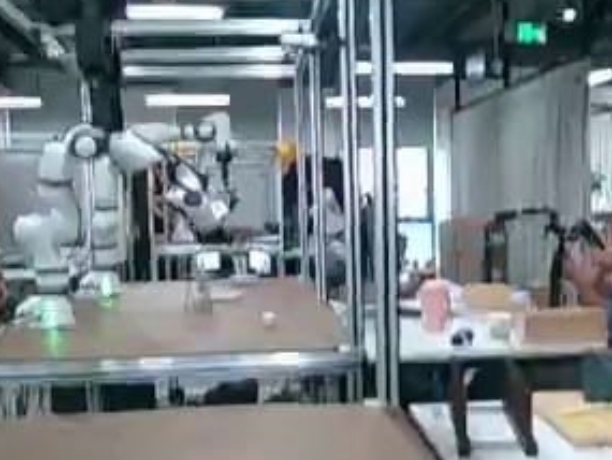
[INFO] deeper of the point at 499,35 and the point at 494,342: point at 499,35
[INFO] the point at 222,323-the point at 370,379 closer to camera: point at 370,379
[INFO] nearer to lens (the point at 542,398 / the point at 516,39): point at 542,398
